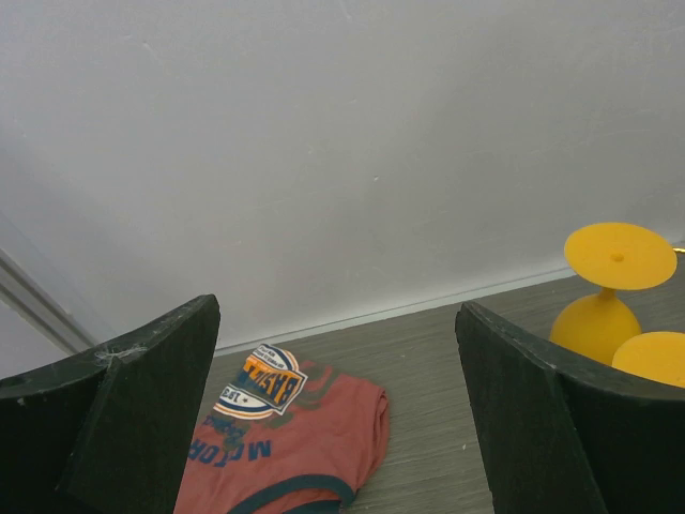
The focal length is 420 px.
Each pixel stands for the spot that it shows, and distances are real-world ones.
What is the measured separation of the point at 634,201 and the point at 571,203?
9.6 cm

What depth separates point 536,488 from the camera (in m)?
0.089

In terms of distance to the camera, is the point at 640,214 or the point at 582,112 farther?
the point at 640,214

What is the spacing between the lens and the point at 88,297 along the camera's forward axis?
0.590 m

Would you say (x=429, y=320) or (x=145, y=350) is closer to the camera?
(x=145, y=350)

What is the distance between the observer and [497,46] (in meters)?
0.424

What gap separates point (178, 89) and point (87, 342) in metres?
0.432

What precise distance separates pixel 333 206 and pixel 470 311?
0.410 meters

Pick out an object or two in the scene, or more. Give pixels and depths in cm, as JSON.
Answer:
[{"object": "red cloth", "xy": [289, 439], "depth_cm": 52.2}]

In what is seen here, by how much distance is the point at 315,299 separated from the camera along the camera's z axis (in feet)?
2.103

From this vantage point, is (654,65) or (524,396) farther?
(654,65)

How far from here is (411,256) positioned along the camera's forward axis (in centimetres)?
60.6

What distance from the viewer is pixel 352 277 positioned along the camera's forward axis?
62.0 centimetres

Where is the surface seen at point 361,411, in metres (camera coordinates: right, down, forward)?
(0.023, 0.190, 0.522)

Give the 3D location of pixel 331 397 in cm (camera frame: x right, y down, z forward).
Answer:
(-1.5, 18.2, 54.9)

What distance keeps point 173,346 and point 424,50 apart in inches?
16.01

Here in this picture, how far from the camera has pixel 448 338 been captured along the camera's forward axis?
599 mm

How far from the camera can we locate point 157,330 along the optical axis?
0.356 feet
